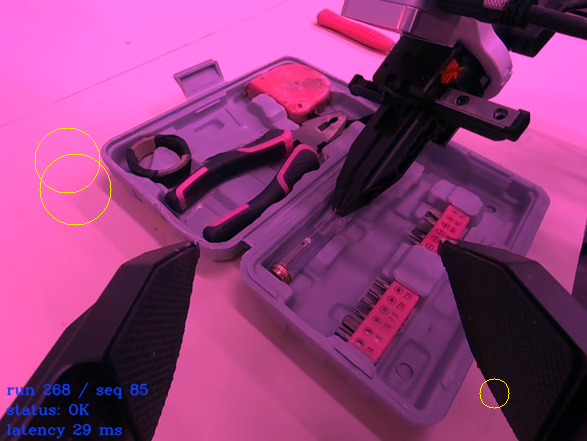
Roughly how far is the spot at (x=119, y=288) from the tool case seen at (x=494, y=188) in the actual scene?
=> 10.2 in.
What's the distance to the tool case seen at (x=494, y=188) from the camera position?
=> 10.0 in.
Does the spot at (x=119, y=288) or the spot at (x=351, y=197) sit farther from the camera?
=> The spot at (x=351, y=197).
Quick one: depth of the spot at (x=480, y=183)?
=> 10.2 in.
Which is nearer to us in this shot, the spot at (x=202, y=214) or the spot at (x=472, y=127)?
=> The spot at (x=472, y=127).
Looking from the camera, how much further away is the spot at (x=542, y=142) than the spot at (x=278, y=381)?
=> 5.3 in.
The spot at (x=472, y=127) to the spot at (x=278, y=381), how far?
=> 6.1 in.
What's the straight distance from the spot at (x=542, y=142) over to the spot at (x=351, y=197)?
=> 8.4 in.
